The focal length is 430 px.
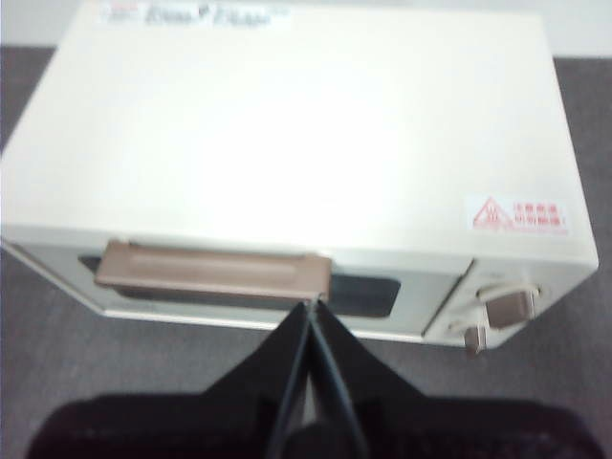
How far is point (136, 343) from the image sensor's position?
1.355 ft

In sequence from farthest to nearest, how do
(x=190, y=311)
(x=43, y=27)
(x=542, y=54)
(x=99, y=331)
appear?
1. (x=43, y=27)
2. (x=99, y=331)
3. (x=190, y=311)
4. (x=542, y=54)

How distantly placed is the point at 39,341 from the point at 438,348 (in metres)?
0.381

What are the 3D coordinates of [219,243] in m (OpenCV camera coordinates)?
(-0.053, 0.009, 0.243)

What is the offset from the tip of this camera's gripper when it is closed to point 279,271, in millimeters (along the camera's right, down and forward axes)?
(-19, -1, 110)

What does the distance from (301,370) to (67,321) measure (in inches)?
15.83

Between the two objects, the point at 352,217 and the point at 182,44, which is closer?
the point at 352,217

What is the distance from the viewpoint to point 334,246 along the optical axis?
238mm

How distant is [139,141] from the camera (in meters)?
0.273

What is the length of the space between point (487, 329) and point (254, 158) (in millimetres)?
222

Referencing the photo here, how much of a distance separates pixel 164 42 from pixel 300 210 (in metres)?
0.174

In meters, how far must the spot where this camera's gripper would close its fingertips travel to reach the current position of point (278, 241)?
0.109

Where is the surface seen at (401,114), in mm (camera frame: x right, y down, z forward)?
(57, -74, 279)

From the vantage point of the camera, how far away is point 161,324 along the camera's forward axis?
1.386 feet

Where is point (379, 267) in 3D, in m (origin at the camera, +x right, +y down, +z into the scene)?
(0.039, 0.024, 0.258)

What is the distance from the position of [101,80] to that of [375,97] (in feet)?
0.615

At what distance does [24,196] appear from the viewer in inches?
10.04

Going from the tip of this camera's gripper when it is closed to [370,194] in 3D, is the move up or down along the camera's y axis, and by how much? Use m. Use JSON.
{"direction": "up", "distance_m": 0.045}

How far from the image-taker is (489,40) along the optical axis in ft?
1.020

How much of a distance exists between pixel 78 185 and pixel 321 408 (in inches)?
8.63

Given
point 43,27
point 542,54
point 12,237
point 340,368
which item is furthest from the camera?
point 43,27

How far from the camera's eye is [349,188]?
0.831 ft

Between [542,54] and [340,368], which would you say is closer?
[340,368]

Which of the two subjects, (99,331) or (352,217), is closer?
(352,217)

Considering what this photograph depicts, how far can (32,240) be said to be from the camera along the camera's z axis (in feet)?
0.882

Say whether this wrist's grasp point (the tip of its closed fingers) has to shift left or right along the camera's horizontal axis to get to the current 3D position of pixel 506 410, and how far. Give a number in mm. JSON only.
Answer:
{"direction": "right", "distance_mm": 25}

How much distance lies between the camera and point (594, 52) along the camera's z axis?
0.596 metres
